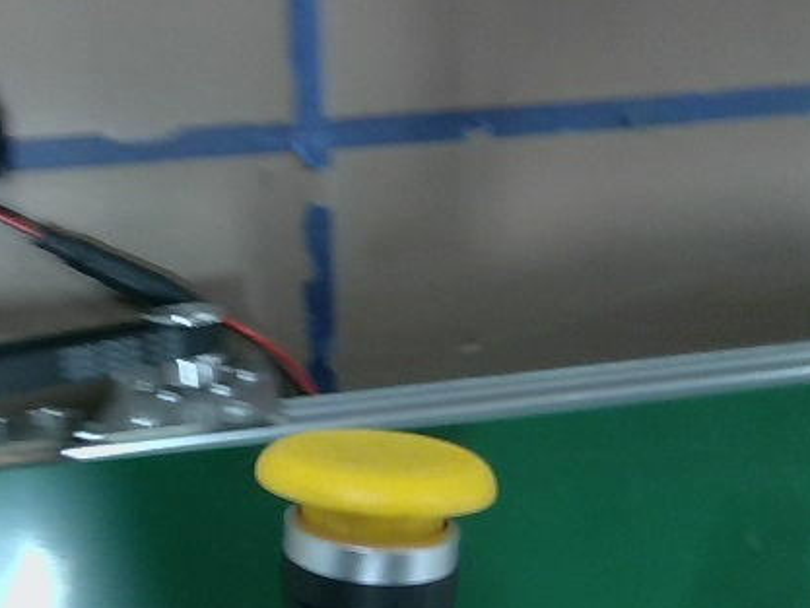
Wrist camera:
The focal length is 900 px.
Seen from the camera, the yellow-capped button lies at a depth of 14.3 centimeters.
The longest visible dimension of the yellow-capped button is 3.9 centimeters.
